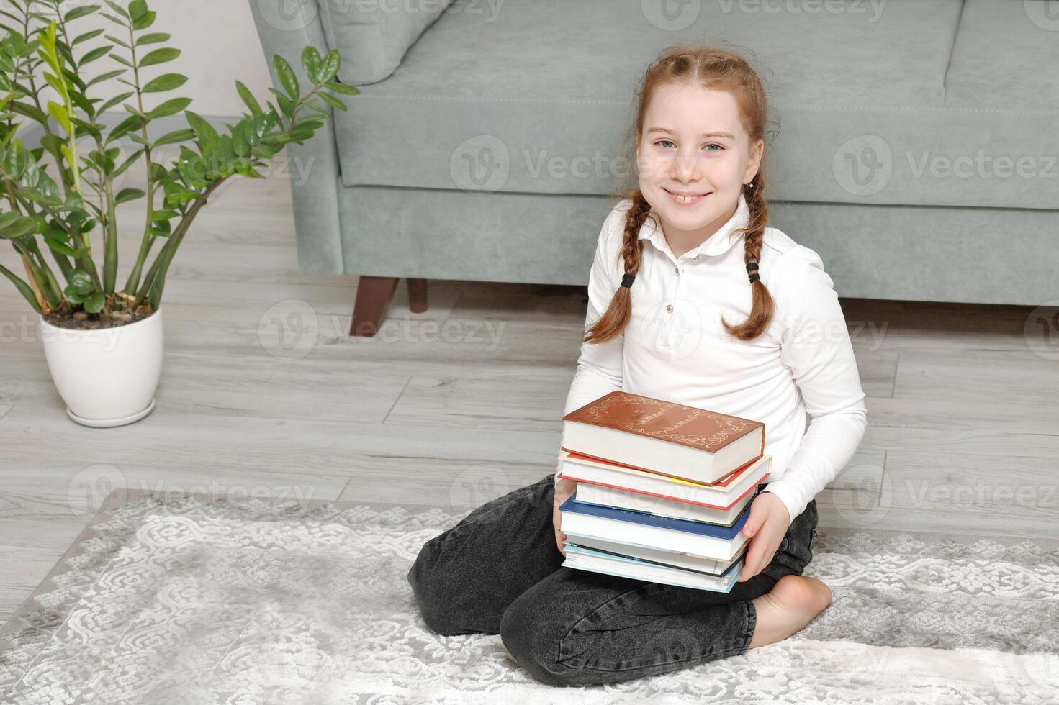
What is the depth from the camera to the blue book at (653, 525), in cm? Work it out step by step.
Opposite edges: (561, 522), (745, 539)
Actual size across the line of sight: about 20.9 cm
Size in the image = sqrt((745 - 561)^2 + (539 - 522)^2) = 185 px
Focal length: about 2610 px
Depth = focal length * actual size / size in the image = 2610 * 20.9 / 185 = 294.9 cm
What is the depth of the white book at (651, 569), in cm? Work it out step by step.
Opposite edges: (564, 559), (738, 578)
Actual size across the line of sight: about 20.1 cm
Size in the image = sqrt((738 - 564)^2 + (578 - 559)^2) = 175 px
Depth = focal length * actual size / size in the image = 2610 * 20.1 / 175 = 299.8 cm
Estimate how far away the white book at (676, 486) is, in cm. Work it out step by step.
Opposite edges: (560, 470), (770, 472)
Actual size across the line of sight: about 23.5 cm
Size in the image = sqrt((770 - 560)^2 + (472 - 470)^2) = 210 px
Depth = focal length * actual size / size in the image = 2610 * 23.5 / 210 = 292.1 cm
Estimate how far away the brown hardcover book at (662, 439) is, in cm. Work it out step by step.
Opposite edges: (564, 416), (756, 459)
Actual size across the line of sight: about 22.1 cm
Size in the image = sqrt((756 - 564)^2 + (459 - 416)^2) = 197 px
Depth = focal length * actual size / size in the image = 2610 * 22.1 / 197 = 292.8 cm
